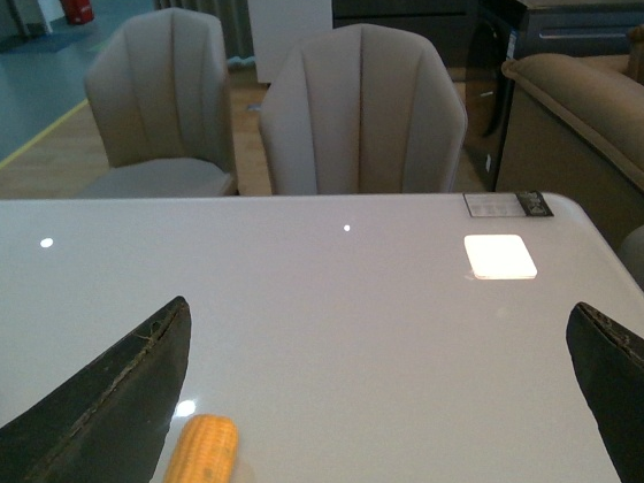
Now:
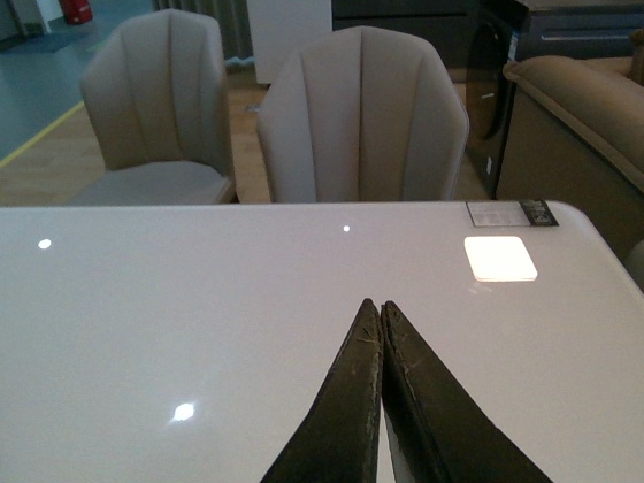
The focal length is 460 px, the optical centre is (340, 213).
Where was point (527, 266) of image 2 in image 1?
[523, 256]
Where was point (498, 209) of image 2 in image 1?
[495, 201]
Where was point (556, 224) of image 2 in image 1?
[551, 215]
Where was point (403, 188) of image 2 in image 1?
[402, 182]
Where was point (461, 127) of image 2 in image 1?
[459, 123]
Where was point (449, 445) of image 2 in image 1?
on the gripper
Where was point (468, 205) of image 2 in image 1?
[465, 196]
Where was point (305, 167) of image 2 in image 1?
[306, 162]
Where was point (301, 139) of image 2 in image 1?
[302, 135]
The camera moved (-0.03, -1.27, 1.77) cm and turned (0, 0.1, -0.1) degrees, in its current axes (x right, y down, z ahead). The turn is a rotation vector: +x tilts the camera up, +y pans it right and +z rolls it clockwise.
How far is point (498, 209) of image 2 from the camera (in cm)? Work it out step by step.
Match in image 1: (495, 201)
Lens distortion: small
Without the rotation = (495, 201) rotated by (0, -0.1, 0.1) degrees = (494, 201)
Shift in y = 201 − 209 = -8 px, too small to triangulate
Depth ≈ 82.1 cm
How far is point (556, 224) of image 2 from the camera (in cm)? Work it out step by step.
Match in image 1: (551, 215)
Lens distortion: small
Without the rotation = (551, 215) rotated by (0, -0.1, 0.1) degrees = (550, 215)
Shift in y = 215 − 224 = -9 px, too small to triangulate
Depth ≈ 76.7 cm
